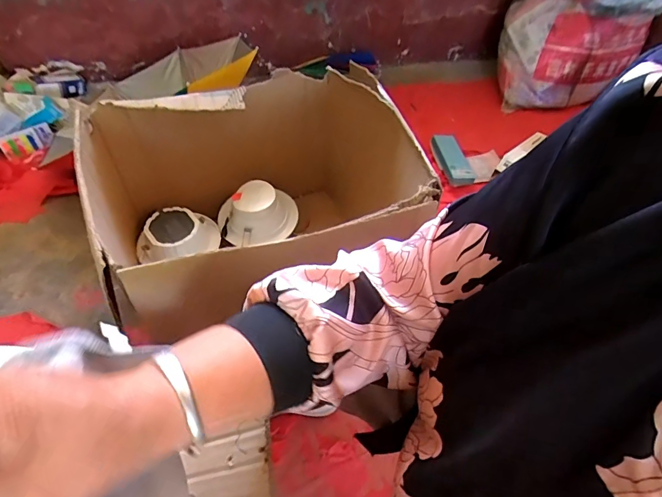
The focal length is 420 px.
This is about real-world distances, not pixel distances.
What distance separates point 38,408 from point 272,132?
894 mm

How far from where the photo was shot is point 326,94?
909 millimetres

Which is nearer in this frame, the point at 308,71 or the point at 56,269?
the point at 56,269

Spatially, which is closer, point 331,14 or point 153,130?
point 153,130

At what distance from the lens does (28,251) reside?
1004mm

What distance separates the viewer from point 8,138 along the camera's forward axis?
1209mm

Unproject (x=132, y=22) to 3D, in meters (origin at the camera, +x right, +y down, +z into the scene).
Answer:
(-0.657, -0.750, 1.398)

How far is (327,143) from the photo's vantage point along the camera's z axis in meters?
1.028

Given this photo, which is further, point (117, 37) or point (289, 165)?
point (117, 37)

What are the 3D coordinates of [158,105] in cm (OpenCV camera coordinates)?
(-33.6, -27.9, 82.0)

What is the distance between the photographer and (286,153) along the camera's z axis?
1058mm

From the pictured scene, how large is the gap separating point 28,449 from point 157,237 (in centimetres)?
77.6

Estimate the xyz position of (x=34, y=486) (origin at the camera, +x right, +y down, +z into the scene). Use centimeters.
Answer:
(-12.0, 9.7, 17.1)

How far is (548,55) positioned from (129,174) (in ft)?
4.232

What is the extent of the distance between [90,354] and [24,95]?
135.3 centimetres

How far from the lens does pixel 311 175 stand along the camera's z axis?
1103 millimetres

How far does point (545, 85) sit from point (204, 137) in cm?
112.0

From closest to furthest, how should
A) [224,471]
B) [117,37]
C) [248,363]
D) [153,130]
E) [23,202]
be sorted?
[248,363], [224,471], [153,130], [23,202], [117,37]

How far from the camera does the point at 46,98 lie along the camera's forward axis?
1249 mm

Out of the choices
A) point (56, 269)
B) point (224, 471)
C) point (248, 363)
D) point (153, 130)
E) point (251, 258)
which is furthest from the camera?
point (56, 269)

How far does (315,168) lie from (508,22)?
0.869 m

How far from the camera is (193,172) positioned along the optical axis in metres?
1.009

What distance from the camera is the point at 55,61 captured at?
56.10 inches
